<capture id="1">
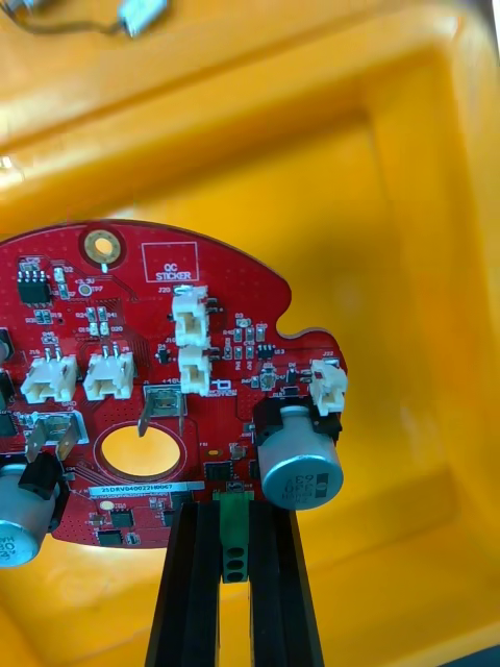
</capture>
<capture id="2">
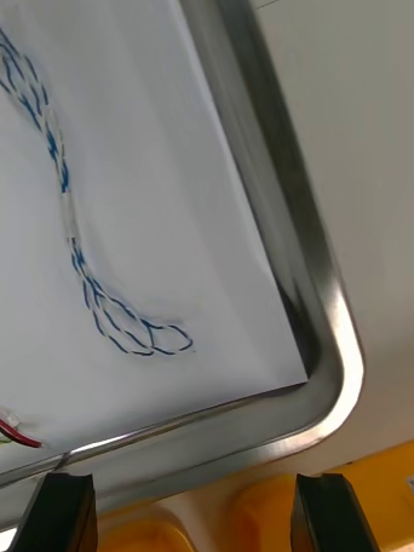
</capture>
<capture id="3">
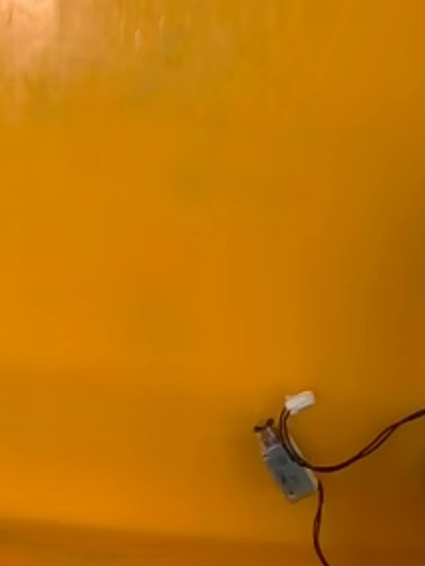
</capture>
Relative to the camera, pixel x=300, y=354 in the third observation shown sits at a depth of 24.1 cm.
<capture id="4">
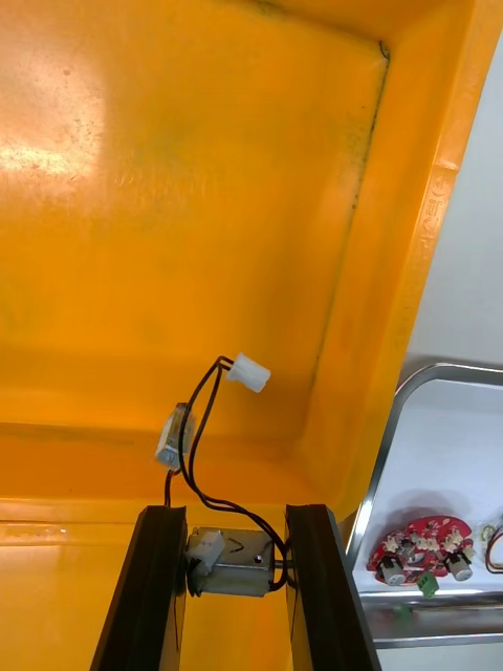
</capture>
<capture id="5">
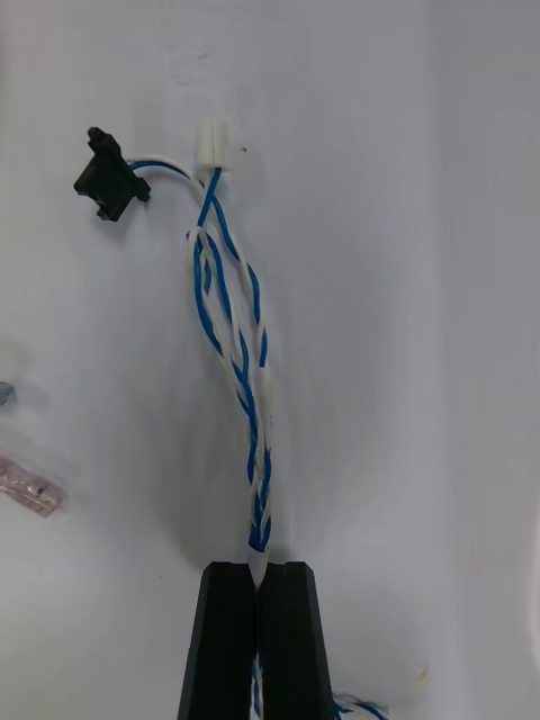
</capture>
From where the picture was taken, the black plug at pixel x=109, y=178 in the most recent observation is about 7.6 cm away.
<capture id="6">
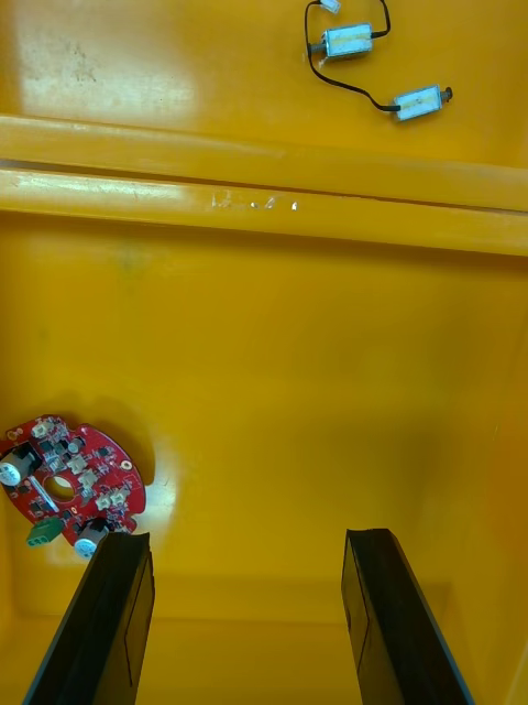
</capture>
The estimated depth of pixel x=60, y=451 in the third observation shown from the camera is 24.6 cm.
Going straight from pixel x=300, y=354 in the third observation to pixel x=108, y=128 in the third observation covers 8.7 cm.
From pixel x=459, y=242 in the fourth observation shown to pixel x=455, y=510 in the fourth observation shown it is 23.2 cm.
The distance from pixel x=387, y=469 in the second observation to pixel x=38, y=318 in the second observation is 18.9 cm.
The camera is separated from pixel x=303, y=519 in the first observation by 26.2 cm.
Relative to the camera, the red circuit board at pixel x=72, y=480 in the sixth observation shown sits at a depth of 25.4 cm.
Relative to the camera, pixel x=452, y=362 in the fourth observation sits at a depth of 31.6 cm.
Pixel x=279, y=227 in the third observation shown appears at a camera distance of 23.1 cm.
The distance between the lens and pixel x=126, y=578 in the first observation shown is 26.2 cm.
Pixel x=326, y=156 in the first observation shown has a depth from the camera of 20.4 cm.
